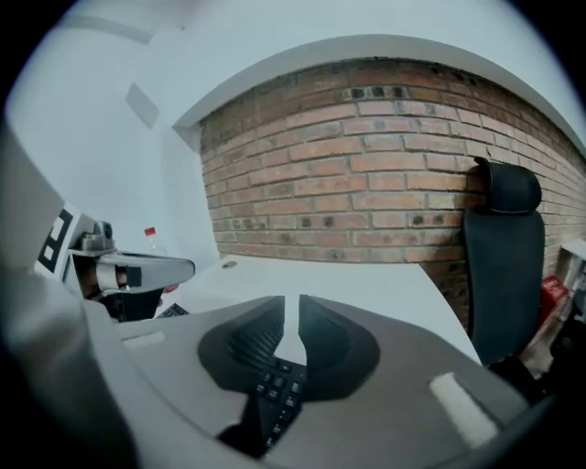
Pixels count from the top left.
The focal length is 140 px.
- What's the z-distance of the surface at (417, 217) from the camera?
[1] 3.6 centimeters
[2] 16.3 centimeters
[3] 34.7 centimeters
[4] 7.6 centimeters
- 3
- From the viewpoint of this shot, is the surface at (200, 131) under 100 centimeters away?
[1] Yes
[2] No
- 1
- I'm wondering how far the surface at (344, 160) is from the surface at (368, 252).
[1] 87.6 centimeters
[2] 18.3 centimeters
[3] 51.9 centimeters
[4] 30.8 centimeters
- 4
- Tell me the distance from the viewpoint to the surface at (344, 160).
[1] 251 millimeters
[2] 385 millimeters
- 2
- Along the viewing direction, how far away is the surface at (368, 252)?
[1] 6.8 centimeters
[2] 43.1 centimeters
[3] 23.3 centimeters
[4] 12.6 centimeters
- 2
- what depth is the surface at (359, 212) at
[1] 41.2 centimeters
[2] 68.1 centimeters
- 1
